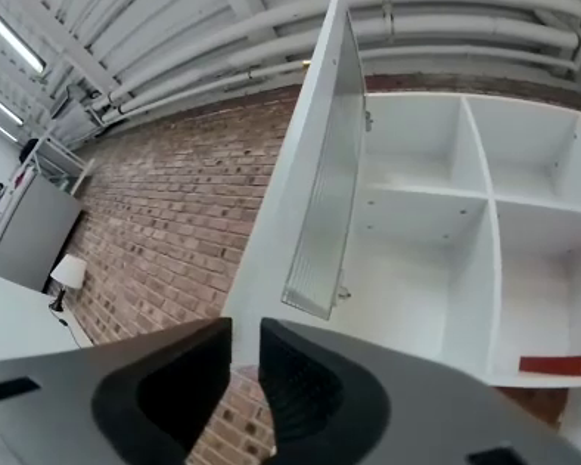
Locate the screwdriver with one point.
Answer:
I'd need a view that shows the screwdriver, and this one doesn't.
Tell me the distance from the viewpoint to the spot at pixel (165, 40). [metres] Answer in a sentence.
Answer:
It's roughly 1.26 m from the lens.
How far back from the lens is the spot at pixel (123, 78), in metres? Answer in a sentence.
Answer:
The spot at pixel (123, 78) sits about 1.67 m away.
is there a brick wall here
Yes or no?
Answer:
Yes
